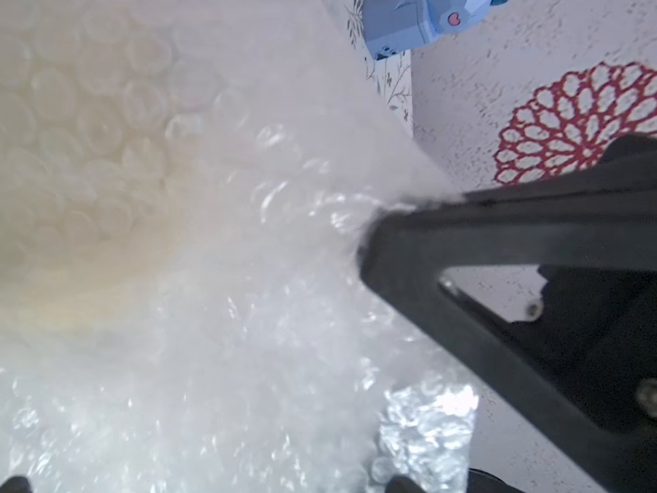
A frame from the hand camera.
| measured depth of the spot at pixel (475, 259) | 9.1 centimeters. |
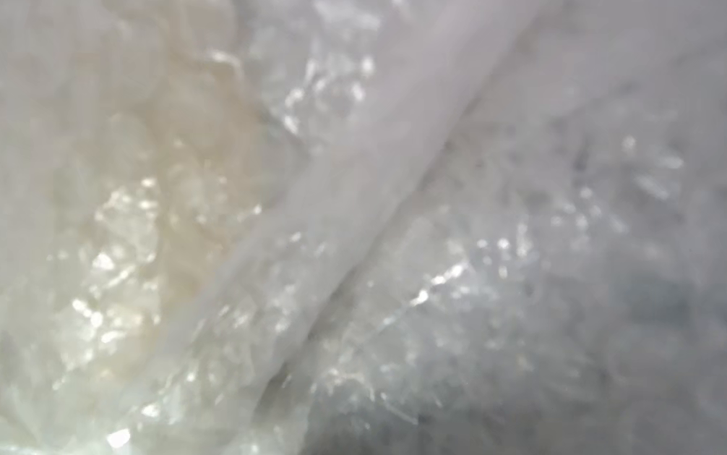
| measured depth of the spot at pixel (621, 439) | 7.8 centimeters. |
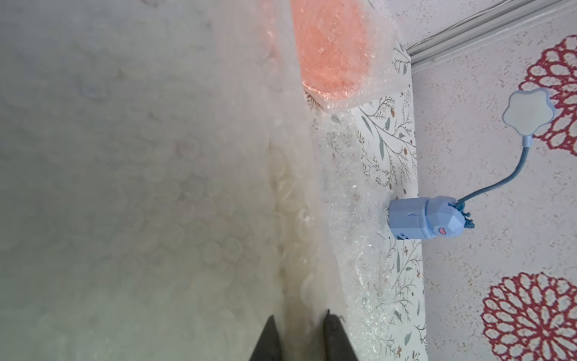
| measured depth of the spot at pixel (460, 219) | 34.0 centimeters. |
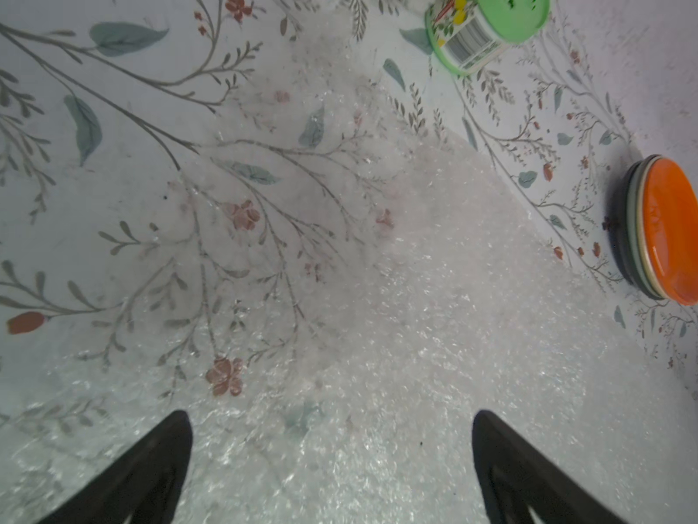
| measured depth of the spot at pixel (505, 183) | 23.8 centimeters. |
